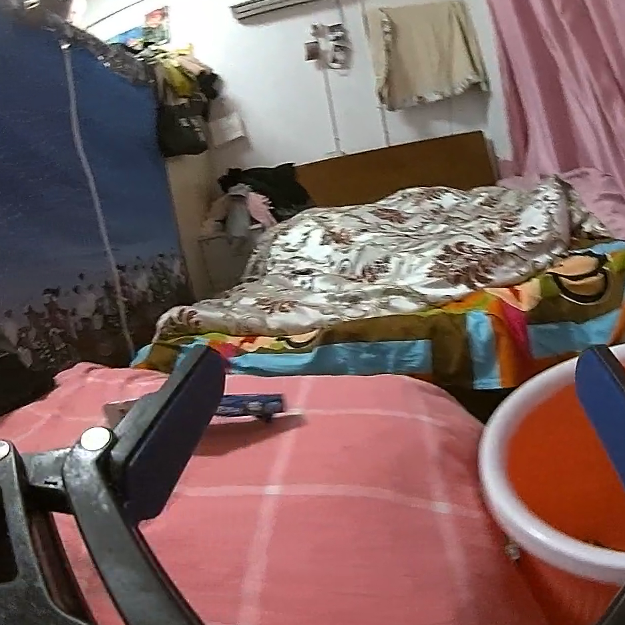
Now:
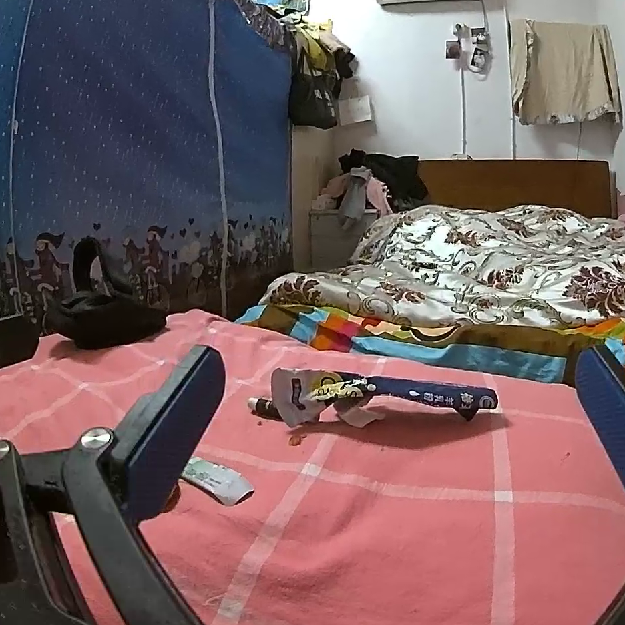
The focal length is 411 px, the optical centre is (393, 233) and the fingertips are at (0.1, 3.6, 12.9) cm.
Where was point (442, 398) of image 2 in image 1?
[230, 411]
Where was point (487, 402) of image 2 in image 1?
[275, 407]
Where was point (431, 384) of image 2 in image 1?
[245, 396]
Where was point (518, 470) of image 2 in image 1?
[297, 465]
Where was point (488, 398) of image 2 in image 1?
[275, 403]
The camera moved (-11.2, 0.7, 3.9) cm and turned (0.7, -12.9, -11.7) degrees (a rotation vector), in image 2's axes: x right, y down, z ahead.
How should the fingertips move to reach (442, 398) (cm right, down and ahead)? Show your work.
In image 1: (230, 411)
Lens distortion: too large to triangulate
Depth ≈ 24.8 cm
Right of the camera ≈ 3.1 cm
Down from the camera ≈ 10.6 cm
Offset = (right, down, depth) − fingertips = (3.1, 10.6, 24.8) − (0.1, 3.6, 12.9) = (3.0, 7.0, 11.9) cm
Between the fingers? no
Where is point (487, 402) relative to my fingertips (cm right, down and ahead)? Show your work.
In image 1: (275, 407)
Lens distortion: too large to triangulate
Depth ≈ 25.6 cm
Right of the camera ≈ 6.3 cm
Down from the camera ≈ 11.4 cm
Offset = (right, down, depth) − fingertips = (6.3, 11.4, 25.6) − (0.1, 3.6, 12.9) = (6.2, 7.8, 12.7) cm
Between the fingers? no
